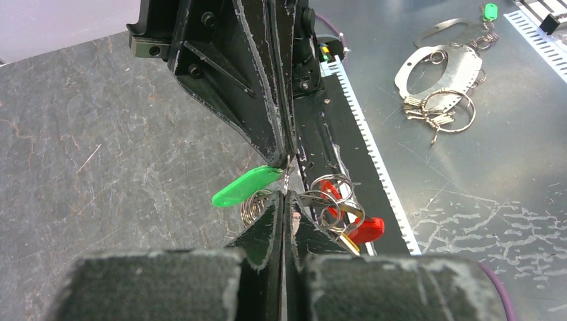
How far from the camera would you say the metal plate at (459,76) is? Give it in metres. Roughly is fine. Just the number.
0.50
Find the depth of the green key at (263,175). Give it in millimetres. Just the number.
153
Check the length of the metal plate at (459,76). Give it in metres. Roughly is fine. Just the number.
0.15
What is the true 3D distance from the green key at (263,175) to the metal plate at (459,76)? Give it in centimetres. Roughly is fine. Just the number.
50
